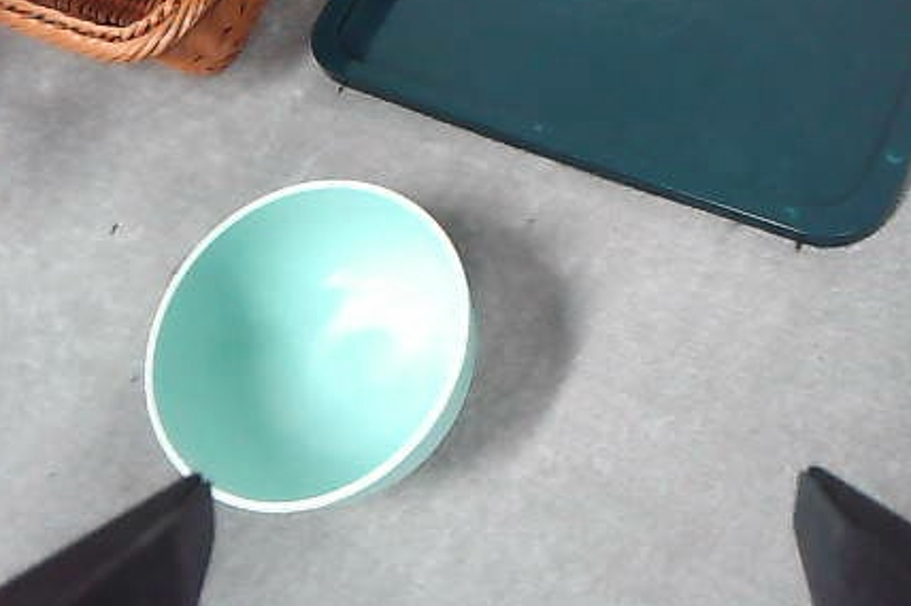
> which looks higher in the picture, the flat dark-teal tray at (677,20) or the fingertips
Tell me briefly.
In the picture, the flat dark-teal tray at (677,20) appears higher than the fingertips.
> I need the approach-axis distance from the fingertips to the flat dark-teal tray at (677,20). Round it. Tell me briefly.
31 centimeters along the approach axis.
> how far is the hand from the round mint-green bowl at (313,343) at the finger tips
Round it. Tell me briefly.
About 28 centimeters from the round mint-green bowl.
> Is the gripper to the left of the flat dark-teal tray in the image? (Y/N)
Y
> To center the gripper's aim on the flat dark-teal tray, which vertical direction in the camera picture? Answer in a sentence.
It has to go up to point at the flat dark-teal tray.
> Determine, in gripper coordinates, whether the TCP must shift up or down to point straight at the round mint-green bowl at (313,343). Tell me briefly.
Move down.
